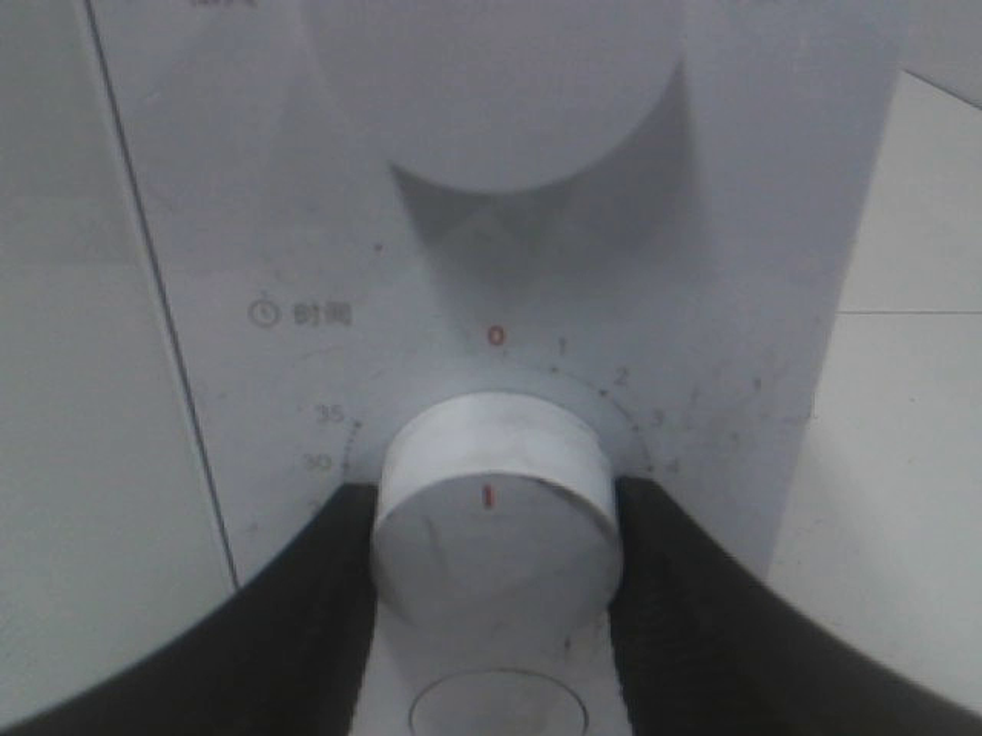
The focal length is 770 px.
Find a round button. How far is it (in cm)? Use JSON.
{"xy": [499, 713], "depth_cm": 15.3}
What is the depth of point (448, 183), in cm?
8.2
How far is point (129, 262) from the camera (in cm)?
10.6
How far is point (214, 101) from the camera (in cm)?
9.4
